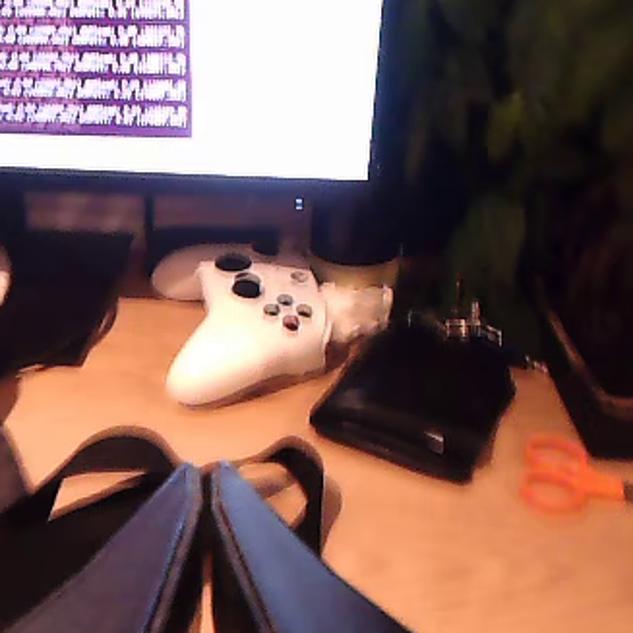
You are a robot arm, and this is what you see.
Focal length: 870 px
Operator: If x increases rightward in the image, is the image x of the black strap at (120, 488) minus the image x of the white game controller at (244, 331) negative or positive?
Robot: negative
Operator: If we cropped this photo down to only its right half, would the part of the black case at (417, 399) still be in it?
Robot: yes
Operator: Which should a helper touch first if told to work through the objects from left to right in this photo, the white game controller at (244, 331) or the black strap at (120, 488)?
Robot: the black strap
